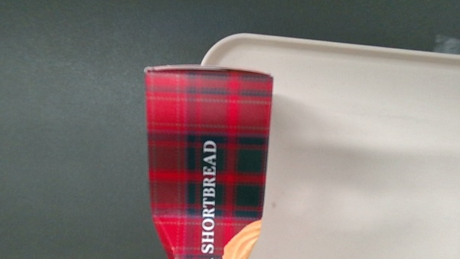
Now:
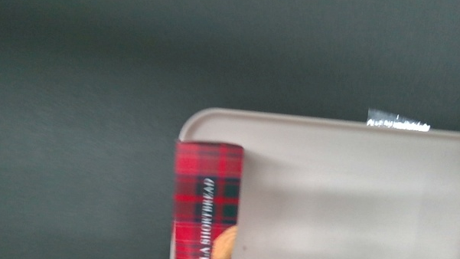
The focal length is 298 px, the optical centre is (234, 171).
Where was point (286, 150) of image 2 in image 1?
[328, 88]
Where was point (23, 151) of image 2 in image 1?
[15, 88]
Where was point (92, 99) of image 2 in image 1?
[92, 24]
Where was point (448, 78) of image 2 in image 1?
out of view
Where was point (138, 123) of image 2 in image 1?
[147, 54]
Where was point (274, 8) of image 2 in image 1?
out of view
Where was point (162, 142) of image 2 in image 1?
hidden
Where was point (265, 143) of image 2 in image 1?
[302, 79]
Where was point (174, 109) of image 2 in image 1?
[190, 36]
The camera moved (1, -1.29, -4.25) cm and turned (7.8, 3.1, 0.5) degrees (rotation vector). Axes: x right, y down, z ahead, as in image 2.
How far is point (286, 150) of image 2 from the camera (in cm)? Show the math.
Same point in image 1: (328, 88)
Lens distortion: small
Without the rotation = (328, 88) rotated by (-7.8, -3.1, -0.5) degrees = (308, 131)
Disparity in x = 308 - 286 = 22 px
Pixels from centre = 308 - 234 = 74 px
Depth = (focal length * move right - pixels from centre * move ahead) / disparity = (298 * 1 - 74 * (-4.25)) / 22 = (298 - (-314.5)) / 22 = 612.5 / 22 = 27.8 cm
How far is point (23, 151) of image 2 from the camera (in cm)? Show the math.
Same point in image 1: (15, 88)
Lens distortion: small
Without the rotation = (15, 88) rotated by (-7.8, -3.1, -0.5) degrees = (-5, 130)
Disparity in x = -5 - 23 = -28 px
Pixels from centre = -5 - 234 = -239 px
Depth = (focal length * move right - pixels from centre * move ahead) / disparity = (298 * 1 - (-239) * (-4.25)) / (-28) = (298 - 1015.75) / (-28) = -717.75 / (-28) = 25.6 cm
